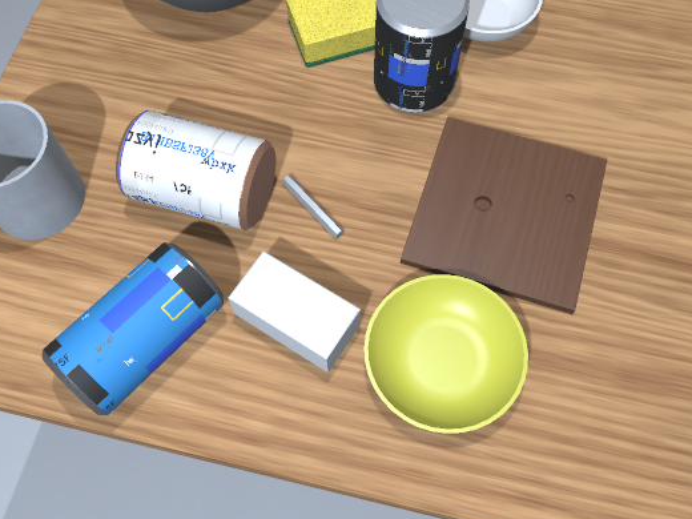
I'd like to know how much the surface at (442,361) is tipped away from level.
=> 0°.
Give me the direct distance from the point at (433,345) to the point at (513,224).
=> 4.9 inches.
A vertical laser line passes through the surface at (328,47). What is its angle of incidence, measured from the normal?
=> 90°.
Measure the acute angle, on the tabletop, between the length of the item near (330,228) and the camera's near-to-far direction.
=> 39°.
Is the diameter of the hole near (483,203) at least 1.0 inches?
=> Nope.
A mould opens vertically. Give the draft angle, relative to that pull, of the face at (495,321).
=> 47°.
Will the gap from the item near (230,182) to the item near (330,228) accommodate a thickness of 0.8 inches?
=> Nope.
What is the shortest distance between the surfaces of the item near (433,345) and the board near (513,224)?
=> 0.6 inches.
